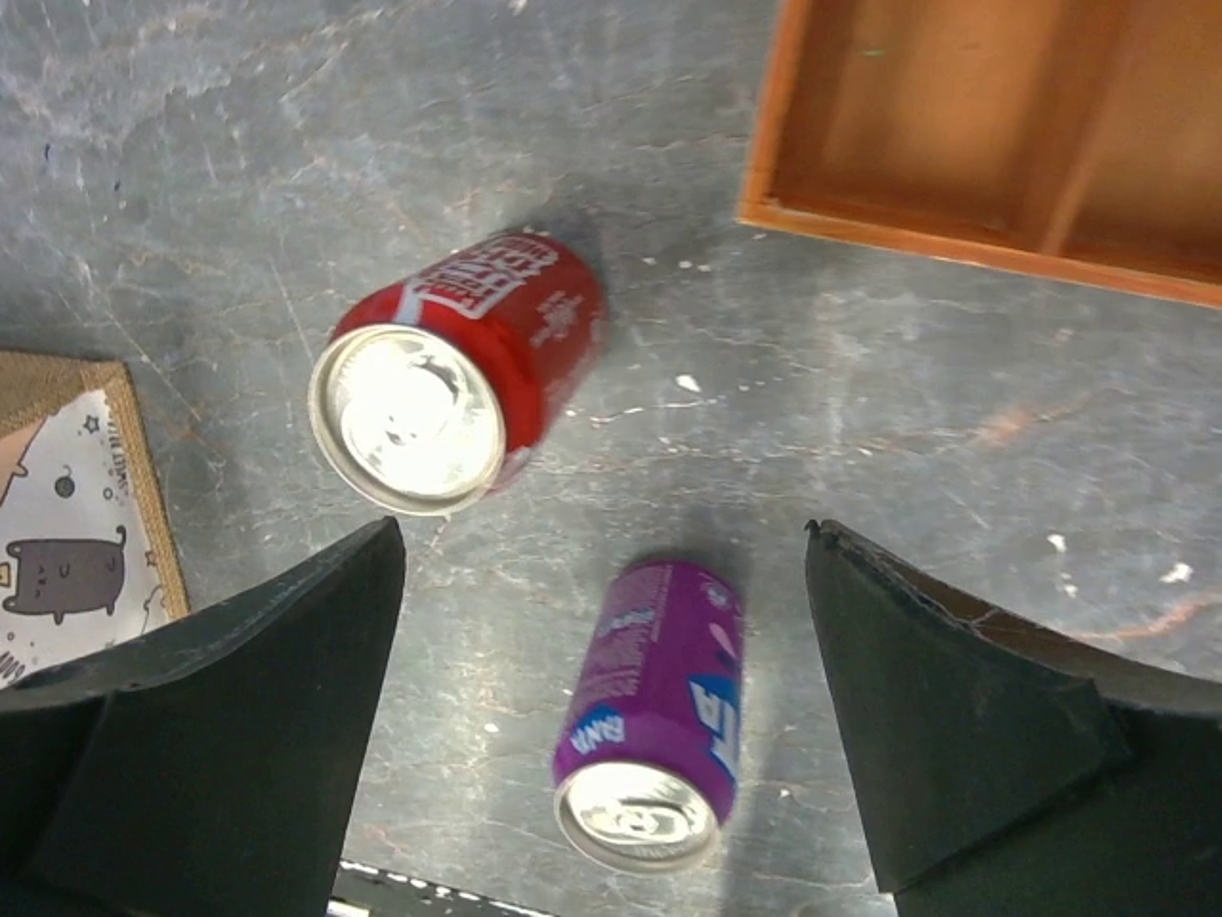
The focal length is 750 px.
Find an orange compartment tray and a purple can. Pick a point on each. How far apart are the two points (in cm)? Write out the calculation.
Orange compartment tray: pixel (993, 134), depth ≈ 23.5 cm
Purple can: pixel (650, 734), depth ≈ 24.1 cm
Difference in the image plane ≈ 22.1 cm
Depth difference = 24.1 − 23.5 = 0.6 cm
Straight-line distance = √(difference in the image plane² + depth difference²) = √(22.1² + 0.6²) = 22.1 cm
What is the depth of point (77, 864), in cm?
6.5
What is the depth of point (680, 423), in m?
0.305
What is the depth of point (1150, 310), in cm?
25.4
